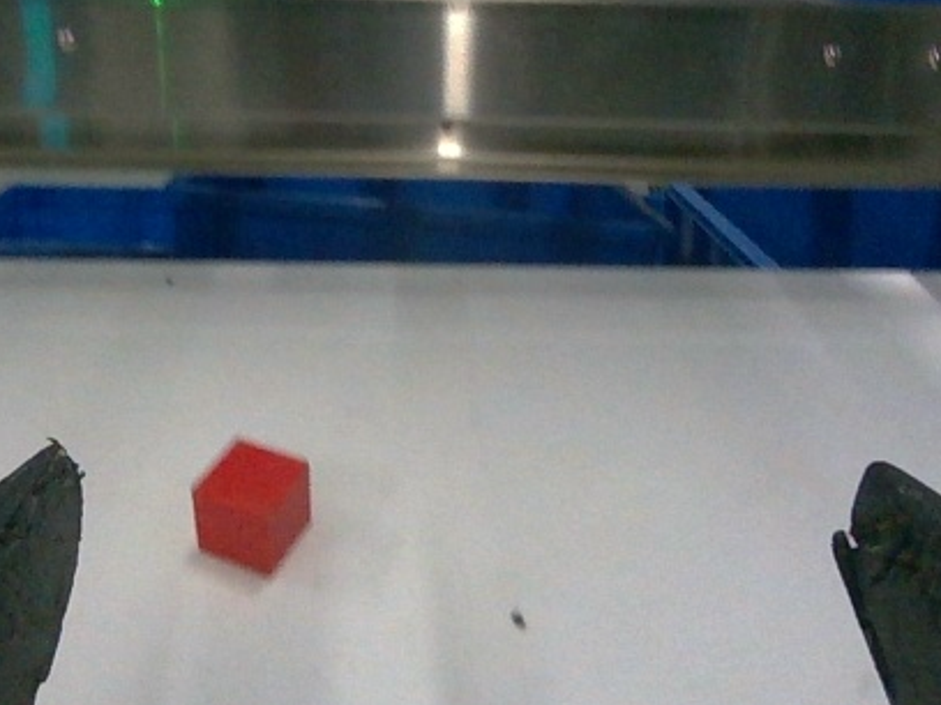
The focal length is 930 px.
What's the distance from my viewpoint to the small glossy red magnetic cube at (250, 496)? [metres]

Around 0.358 metres.

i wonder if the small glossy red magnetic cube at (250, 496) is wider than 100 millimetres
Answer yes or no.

No

